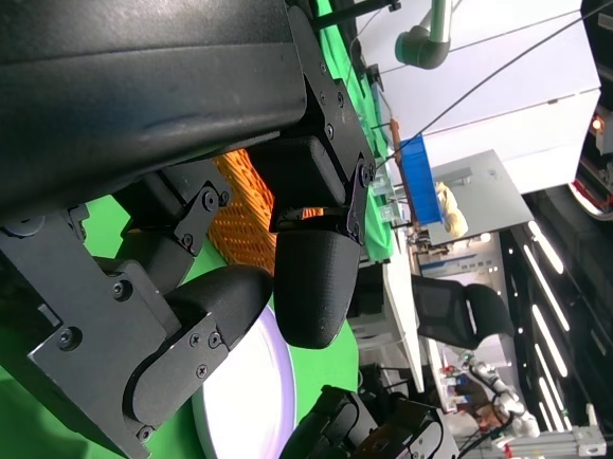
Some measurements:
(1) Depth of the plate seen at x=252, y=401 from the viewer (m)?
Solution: 0.45
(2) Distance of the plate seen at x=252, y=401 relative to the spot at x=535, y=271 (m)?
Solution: 5.30
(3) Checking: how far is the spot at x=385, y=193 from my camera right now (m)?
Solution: 1.16
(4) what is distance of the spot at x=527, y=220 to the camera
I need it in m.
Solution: 1.40
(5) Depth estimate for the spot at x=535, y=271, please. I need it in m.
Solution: 4.92
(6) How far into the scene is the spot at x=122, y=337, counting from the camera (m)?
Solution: 0.08
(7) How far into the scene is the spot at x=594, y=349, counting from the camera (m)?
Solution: 4.74
